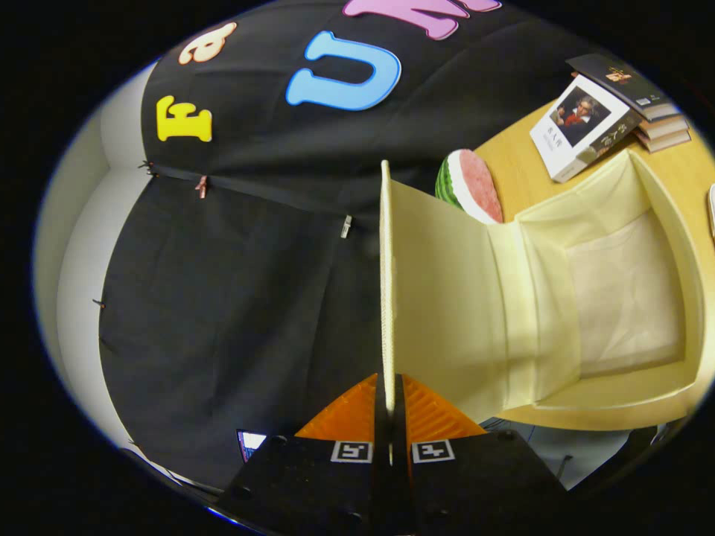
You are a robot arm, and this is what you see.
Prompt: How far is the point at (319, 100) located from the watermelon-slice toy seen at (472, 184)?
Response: 55.3cm

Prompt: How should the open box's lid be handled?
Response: Grip its edge and move gently.

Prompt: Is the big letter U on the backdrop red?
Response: Blue

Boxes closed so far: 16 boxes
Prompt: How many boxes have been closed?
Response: So far, 16 boxes have been closed.

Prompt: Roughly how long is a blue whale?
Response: Up to about 30 metres

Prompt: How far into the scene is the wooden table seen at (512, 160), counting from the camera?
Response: 48.7cm

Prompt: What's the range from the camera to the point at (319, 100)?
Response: 57.9cm

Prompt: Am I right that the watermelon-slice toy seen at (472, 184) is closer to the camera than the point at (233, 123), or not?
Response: Yes

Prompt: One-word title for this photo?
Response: Unboxing

